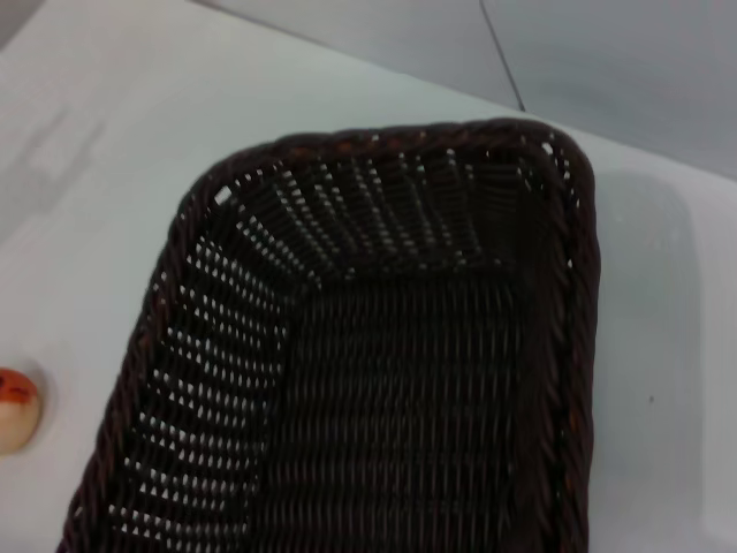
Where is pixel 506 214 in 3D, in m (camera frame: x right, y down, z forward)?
(0.062, -0.030, 0.335)

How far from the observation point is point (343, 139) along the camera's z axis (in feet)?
1.086

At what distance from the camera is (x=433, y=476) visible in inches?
13.10

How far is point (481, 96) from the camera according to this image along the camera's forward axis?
430 mm

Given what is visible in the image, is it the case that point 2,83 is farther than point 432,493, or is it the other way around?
point 2,83

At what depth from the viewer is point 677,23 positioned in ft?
0.935

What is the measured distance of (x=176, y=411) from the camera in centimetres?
33.9

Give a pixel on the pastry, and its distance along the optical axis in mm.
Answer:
(17, 408), 445 mm

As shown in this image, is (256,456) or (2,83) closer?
(256,456)

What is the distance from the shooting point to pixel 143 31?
63.2 cm

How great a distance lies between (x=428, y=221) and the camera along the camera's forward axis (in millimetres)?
357

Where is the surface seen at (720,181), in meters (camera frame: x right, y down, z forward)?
(0.169, -0.048, 0.346)

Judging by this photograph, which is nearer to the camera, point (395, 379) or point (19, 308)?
point (395, 379)

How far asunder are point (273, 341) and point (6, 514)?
210 millimetres

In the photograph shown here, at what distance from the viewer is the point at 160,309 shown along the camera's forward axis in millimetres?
340

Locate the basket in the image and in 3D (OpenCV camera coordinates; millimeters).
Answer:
(380, 141), at (2, -64, 323)

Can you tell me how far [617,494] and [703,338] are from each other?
3.16 inches

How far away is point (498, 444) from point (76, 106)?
49.2cm

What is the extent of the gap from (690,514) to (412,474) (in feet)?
0.397
